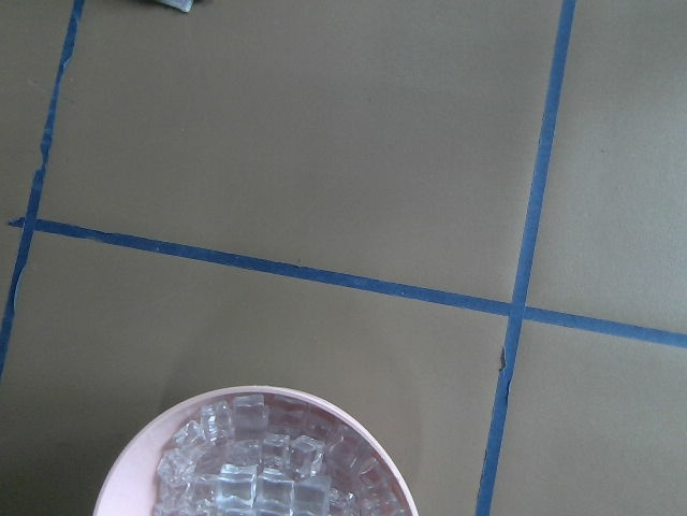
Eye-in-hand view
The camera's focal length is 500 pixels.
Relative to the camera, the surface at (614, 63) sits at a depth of 385 mm.
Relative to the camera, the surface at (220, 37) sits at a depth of 413 mm.
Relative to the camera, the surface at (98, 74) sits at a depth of 420 mm.
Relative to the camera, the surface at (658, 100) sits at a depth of 381 mm.
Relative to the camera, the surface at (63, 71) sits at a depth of 423 mm.
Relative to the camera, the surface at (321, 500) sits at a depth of 331 mm.
